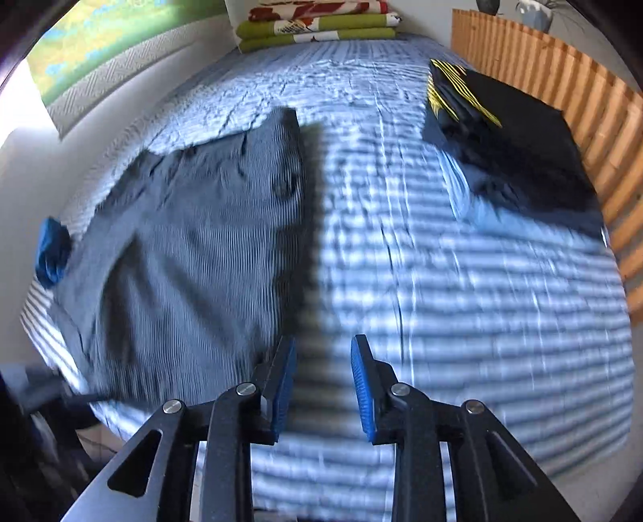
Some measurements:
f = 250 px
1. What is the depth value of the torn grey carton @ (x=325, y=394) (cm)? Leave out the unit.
Torn grey carton not found.
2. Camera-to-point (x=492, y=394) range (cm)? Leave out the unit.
15.2
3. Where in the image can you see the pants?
(x=200, y=257)
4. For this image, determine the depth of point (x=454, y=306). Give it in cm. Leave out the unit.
18.9
